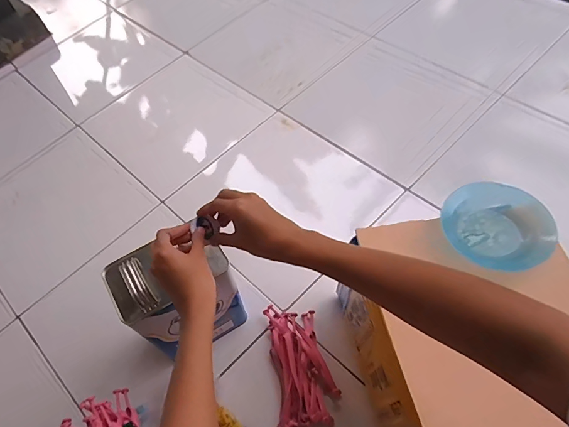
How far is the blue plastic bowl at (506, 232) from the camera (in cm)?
46.9
